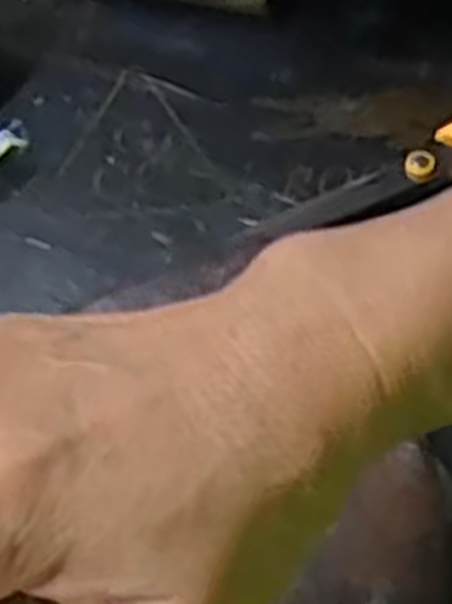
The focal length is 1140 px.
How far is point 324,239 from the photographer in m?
0.27

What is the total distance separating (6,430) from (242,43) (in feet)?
1.07

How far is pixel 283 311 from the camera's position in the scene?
0.812 ft

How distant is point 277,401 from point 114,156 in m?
0.27

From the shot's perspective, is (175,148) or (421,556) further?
(175,148)

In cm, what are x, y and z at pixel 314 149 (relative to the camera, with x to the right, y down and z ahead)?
(3.6, -6.2, 47.3)

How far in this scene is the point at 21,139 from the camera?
1.555 ft

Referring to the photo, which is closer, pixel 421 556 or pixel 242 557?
pixel 242 557

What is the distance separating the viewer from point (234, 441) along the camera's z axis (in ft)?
0.74

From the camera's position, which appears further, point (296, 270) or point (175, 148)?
point (175, 148)

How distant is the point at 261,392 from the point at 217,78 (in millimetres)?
292

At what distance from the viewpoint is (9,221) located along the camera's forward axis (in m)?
0.46

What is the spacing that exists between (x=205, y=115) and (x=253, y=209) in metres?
0.06

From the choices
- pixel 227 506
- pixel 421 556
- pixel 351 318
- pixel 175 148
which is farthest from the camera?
pixel 175 148

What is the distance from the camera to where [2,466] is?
0.22 m

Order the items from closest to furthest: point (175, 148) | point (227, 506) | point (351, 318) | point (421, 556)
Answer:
point (227, 506), point (351, 318), point (421, 556), point (175, 148)

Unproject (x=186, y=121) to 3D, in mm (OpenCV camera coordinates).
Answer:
(-16, -76, 491)

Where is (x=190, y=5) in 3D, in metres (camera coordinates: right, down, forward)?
(-0.015, -0.132, 0.524)

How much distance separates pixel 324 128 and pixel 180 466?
0.28m

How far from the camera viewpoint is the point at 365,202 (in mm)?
449

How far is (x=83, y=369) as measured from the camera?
237 mm

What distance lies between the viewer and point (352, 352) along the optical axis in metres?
0.24

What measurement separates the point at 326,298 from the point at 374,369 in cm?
2.0
